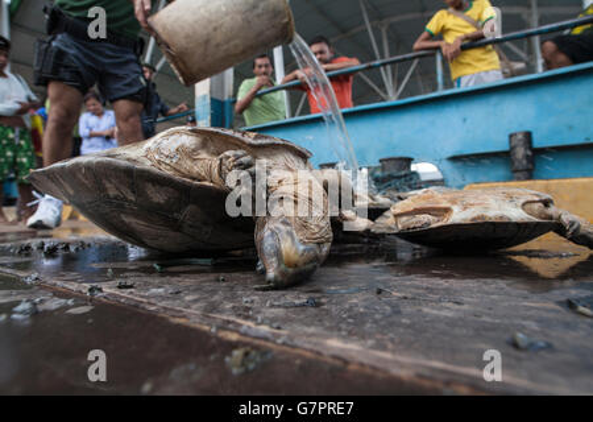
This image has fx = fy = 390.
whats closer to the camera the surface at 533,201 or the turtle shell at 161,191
The turtle shell at 161,191.
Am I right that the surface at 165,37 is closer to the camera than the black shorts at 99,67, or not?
Yes.
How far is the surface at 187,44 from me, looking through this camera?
112.2 centimetres.
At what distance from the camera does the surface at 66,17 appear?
136.8 centimetres.
